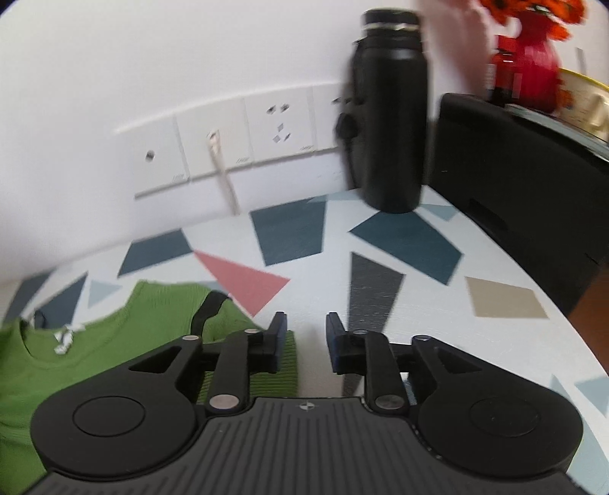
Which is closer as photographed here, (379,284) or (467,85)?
(379,284)

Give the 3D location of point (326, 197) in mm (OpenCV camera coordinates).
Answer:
(27, -79, 383)

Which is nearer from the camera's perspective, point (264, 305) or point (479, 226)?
point (264, 305)

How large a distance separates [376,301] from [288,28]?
32.0 centimetres

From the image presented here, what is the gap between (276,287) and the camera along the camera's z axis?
258mm

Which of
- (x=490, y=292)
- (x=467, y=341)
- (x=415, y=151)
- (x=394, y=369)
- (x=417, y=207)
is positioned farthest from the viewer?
(x=417, y=207)

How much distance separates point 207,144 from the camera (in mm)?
313

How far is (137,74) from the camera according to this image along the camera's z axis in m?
0.238

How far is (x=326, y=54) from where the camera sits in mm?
287

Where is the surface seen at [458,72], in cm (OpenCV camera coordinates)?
(24.7, -29.7, 34.1)

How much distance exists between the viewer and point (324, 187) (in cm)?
39.3

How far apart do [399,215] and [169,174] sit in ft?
0.960

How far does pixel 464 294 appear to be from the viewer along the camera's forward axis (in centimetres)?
22.8

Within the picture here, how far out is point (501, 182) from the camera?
268mm

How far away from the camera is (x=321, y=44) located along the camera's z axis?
0.911 ft

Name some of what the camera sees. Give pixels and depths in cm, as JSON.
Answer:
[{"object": "black flask", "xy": [392, 114], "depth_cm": 26.8}, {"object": "wall sockets", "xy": [228, 149], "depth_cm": 32.5}, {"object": "black box", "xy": [525, 190], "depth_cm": 23.5}]

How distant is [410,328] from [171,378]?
0.189m

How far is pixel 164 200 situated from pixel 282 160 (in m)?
0.165
